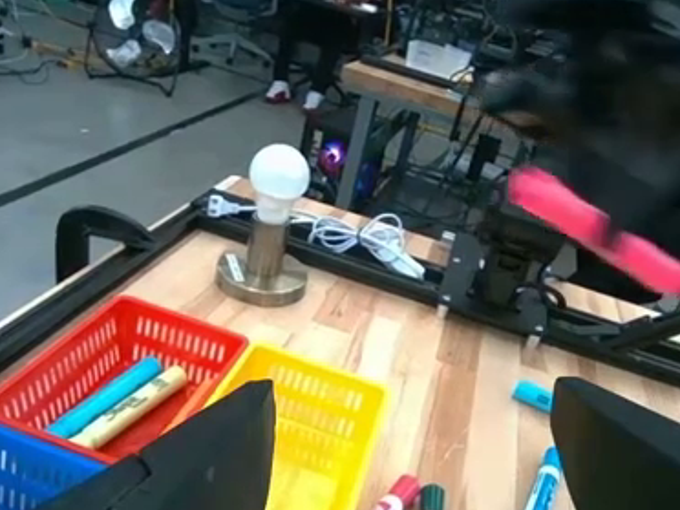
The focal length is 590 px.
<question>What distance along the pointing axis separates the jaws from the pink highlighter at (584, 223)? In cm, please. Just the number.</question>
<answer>17.9</answer>
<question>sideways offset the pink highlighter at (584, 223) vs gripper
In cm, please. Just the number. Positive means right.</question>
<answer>9.2</answer>
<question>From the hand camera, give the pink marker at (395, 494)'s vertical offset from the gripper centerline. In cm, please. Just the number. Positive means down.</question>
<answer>21.5</answer>
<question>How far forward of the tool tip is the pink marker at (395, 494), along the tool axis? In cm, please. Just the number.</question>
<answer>25.4</answer>
